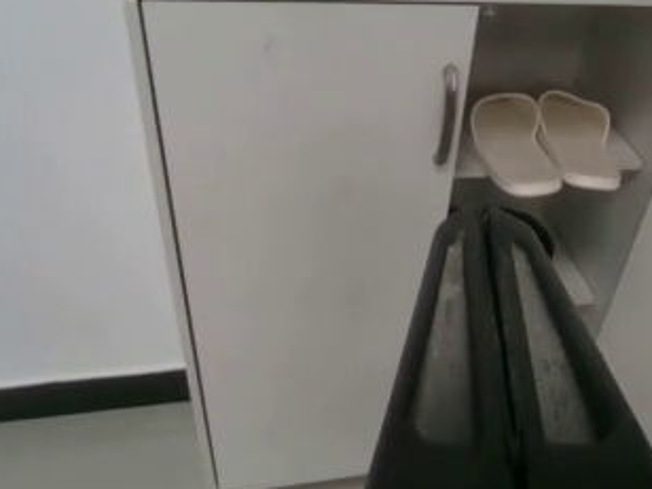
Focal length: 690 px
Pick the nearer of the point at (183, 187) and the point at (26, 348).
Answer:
point at (183, 187)
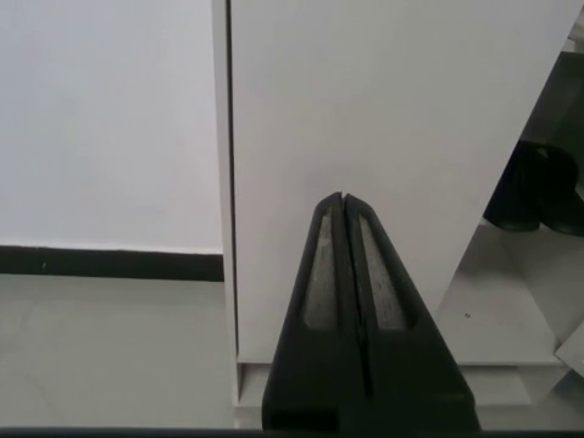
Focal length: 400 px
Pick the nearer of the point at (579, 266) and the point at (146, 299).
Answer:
point at (579, 266)
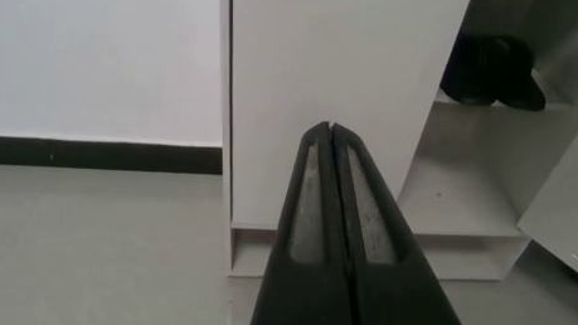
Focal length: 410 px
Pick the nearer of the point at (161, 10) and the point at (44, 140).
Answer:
point at (161, 10)
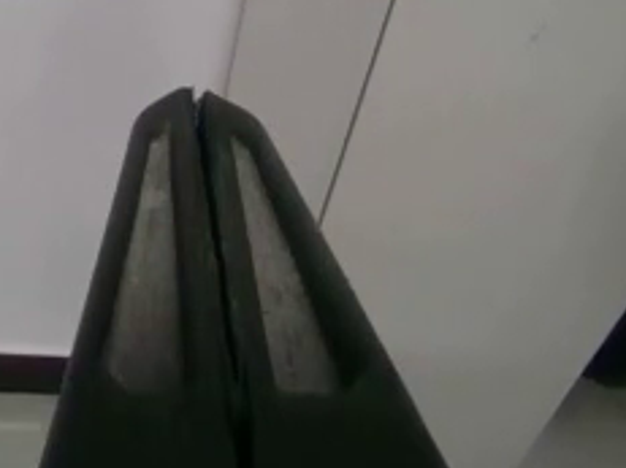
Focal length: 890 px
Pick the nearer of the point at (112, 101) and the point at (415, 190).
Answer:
point at (415, 190)
